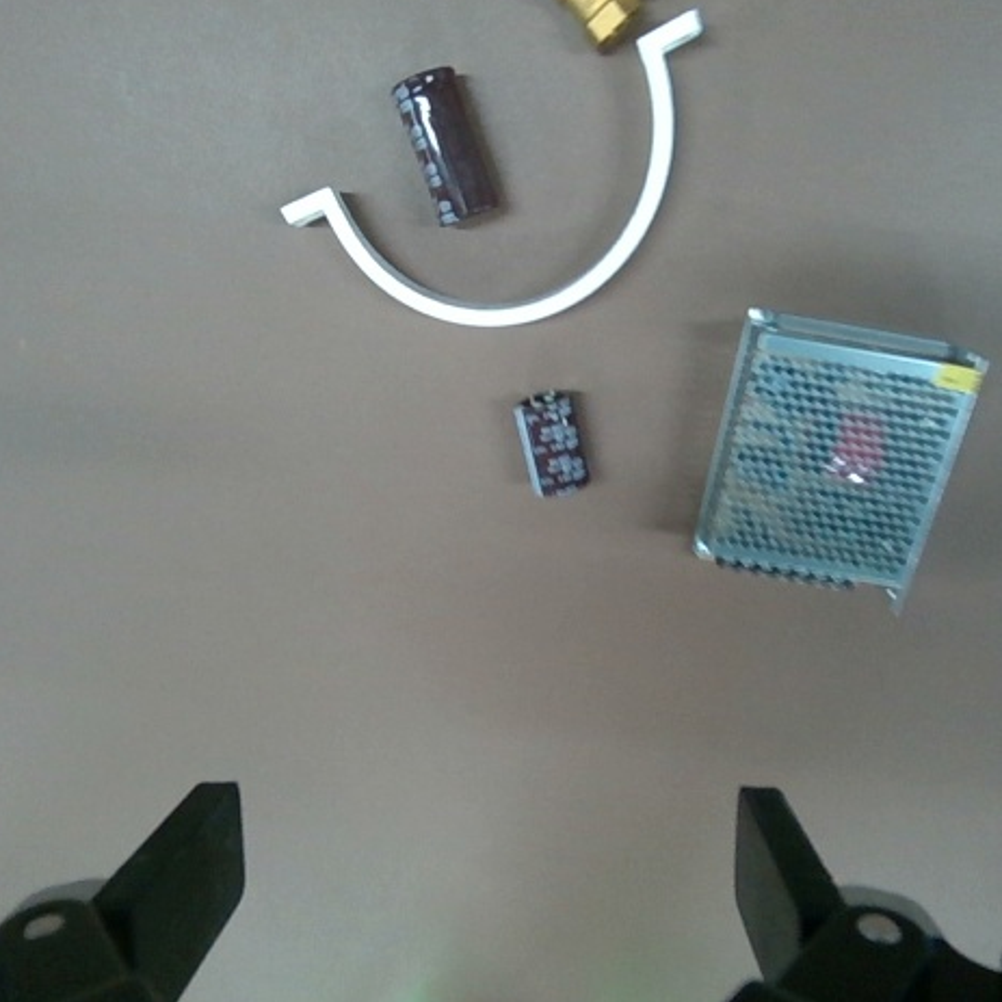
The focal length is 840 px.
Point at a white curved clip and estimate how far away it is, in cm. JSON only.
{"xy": [656, 44], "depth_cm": 34.3}
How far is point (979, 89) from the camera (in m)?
0.361
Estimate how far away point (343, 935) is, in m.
0.570
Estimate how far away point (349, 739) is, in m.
0.509
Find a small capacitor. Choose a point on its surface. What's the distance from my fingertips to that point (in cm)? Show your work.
Where the fingertips would meet: at (489, 830), depth ~ 16.4 cm
Small capacitor: at (436, 115), depth ~ 35.8 cm
Forward = object depth - fingertip depth = 35.8 - 16.4 = 19.4 cm
Right of the fingertips ~ -3.5 cm
Down from the fingertips ~ -23.3 cm
Distance = sqrt(forward**2 + right**2 + down**2) = sqrt(19.4**2 + (-3.5)**2 + (-23.3)**2) = 30.5 cm
